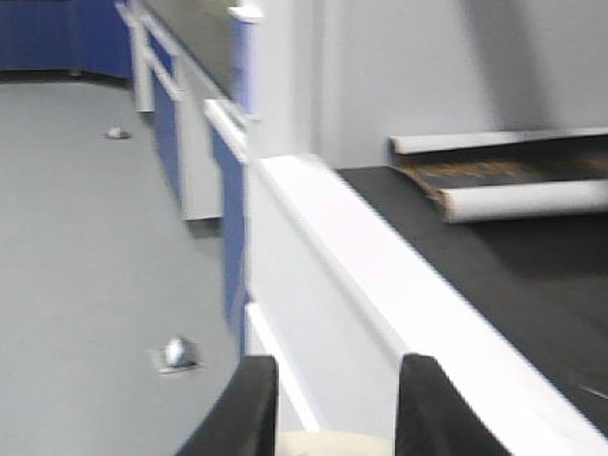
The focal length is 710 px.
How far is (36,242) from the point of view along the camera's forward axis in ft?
8.247

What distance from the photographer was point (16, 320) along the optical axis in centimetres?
205.1

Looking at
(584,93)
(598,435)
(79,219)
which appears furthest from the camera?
(79,219)

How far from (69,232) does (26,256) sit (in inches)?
8.47

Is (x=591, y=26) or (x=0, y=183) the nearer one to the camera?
(x=591, y=26)

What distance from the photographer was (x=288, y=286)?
2.618ft

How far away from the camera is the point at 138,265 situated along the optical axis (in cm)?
237.6

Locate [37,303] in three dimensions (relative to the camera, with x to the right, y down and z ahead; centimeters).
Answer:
(-78.7, 22.7, 214.2)

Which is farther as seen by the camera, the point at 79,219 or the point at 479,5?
the point at 79,219

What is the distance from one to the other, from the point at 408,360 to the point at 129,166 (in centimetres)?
324.3

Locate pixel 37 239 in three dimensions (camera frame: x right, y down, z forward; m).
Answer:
(-0.927, 0.042, 2.526)

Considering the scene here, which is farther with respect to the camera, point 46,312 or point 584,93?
point 46,312

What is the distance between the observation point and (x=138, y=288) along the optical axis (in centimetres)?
224.0

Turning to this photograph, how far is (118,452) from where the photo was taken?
157.9 cm

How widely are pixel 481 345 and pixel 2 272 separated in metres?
2.129

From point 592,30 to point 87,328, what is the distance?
160.6cm

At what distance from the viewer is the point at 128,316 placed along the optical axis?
209.2 centimetres

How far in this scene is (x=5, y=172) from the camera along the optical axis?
311.8cm

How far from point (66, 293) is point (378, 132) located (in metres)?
1.626

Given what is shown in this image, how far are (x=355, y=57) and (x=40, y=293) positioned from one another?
5.563 feet

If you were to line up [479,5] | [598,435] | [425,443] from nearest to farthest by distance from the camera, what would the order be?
[425,443] < [598,435] < [479,5]

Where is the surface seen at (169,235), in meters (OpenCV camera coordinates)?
(-0.488, 0.028, 2.599)

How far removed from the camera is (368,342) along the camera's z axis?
57.6 cm
